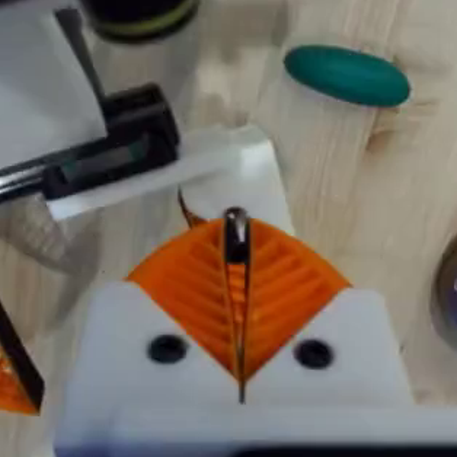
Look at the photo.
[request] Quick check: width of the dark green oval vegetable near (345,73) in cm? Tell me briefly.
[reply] I'd put it at 3.2 cm.
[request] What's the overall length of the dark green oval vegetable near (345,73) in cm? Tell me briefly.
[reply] About 8.9 cm, I think.
